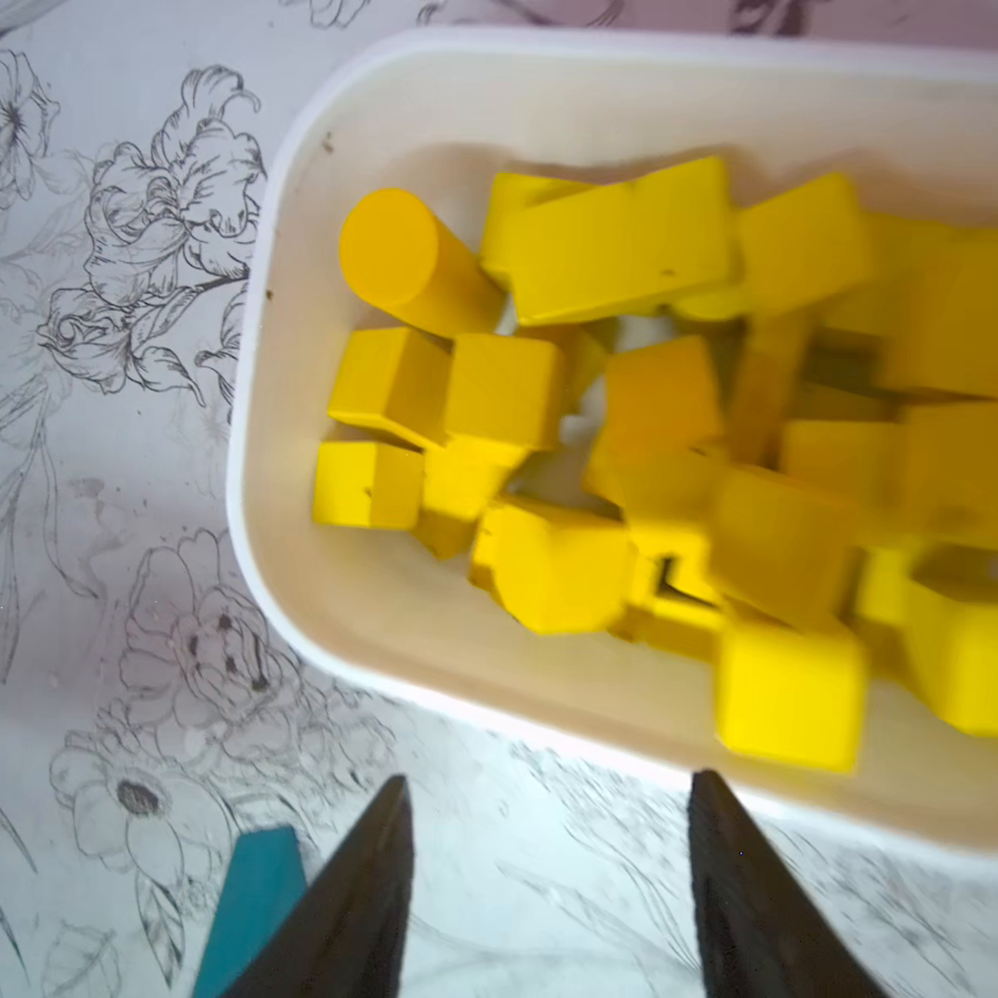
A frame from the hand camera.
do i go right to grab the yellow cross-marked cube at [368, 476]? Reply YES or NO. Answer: NO.
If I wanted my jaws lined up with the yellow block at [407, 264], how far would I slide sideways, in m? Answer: Left: 0.040 m.
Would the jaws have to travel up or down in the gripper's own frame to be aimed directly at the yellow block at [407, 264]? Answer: Up.
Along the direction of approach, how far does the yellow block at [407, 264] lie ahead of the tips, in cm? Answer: About 9.7 cm.
